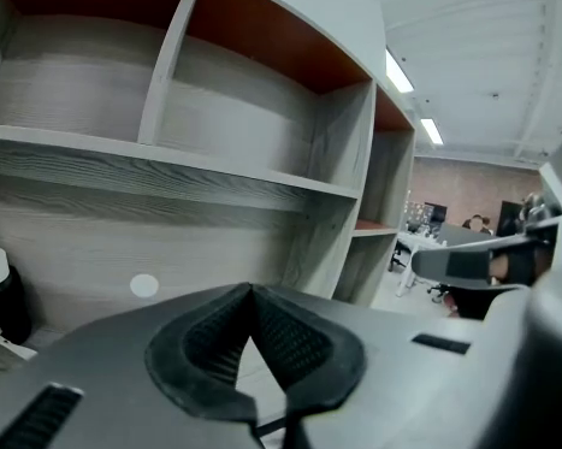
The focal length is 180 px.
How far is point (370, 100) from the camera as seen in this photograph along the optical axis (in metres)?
0.260

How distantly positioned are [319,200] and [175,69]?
0.344m

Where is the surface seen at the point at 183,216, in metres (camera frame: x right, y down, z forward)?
(-0.155, -0.010, 0.264)

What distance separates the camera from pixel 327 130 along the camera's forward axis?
339 mm

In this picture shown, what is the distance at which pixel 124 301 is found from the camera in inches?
9.56

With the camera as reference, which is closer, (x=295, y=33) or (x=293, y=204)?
(x=295, y=33)

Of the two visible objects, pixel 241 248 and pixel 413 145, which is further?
pixel 413 145

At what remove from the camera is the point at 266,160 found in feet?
1.049

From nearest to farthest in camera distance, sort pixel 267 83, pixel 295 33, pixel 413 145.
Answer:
pixel 295 33 → pixel 267 83 → pixel 413 145

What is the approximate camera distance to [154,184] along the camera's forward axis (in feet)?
0.696

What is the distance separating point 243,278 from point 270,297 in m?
0.296

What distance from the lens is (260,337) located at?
106 millimetres

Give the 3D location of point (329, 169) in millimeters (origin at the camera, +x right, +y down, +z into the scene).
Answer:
(95, -105, 342)

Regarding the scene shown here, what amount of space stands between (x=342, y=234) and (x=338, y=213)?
0.037m

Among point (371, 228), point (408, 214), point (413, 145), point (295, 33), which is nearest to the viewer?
point (295, 33)

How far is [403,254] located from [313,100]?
392.6cm

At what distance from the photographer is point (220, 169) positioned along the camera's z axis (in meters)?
0.151

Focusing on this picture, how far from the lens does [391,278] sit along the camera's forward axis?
276.3 cm

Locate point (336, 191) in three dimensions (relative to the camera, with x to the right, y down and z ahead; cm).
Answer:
(8.0, -4.5, 25.7)

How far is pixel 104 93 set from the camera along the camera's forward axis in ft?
0.435

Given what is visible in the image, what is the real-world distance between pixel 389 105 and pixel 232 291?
0.453 metres

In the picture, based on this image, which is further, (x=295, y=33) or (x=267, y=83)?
(x=267, y=83)

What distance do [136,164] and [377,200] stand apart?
57.6 centimetres
